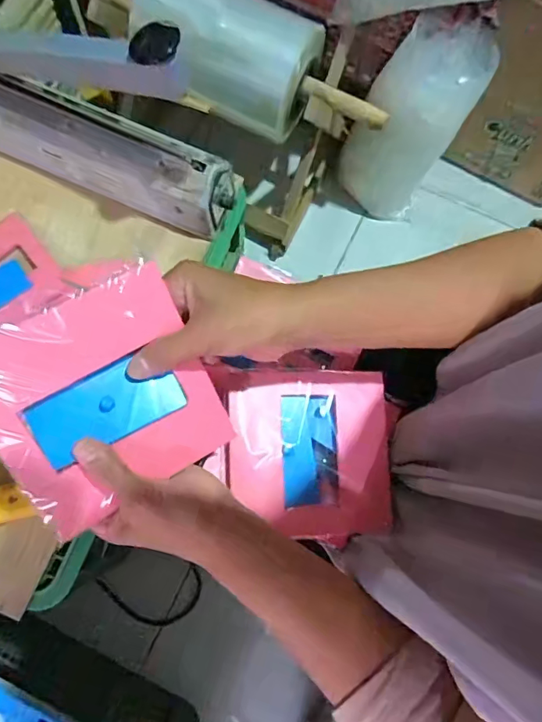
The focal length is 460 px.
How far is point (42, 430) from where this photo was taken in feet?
0.904

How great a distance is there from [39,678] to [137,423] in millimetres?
572

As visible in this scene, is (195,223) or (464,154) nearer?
(195,223)

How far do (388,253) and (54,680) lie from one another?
100.3cm

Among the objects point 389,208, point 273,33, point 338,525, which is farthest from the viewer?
point 389,208

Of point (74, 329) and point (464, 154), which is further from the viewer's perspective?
point (464, 154)

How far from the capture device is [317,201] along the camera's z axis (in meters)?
1.014

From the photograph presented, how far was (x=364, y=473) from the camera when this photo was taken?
0.401m

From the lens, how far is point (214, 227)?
1.940 feet

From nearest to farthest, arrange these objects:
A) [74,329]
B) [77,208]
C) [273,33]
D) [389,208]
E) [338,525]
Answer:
[74,329], [338,525], [77,208], [273,33], [389,208]

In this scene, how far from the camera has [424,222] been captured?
1008 mm

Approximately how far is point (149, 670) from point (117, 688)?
0.080 meters

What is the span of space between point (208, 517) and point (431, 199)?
3.093 feet

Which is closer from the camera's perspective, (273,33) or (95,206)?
(95,206)

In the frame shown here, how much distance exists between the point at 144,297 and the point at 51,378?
0.076 meters

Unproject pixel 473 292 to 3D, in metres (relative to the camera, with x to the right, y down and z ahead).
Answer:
(0.137, -0.045, 0.330)

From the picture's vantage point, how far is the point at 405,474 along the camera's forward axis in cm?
38.4

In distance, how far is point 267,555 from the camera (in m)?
0.304

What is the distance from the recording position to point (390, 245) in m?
1.048

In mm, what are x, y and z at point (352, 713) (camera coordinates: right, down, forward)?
(51, 224, 280)

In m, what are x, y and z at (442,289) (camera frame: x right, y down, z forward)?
(0.117, -0.048, 0.333)

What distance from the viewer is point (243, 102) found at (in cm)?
78.2

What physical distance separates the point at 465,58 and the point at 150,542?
789mm
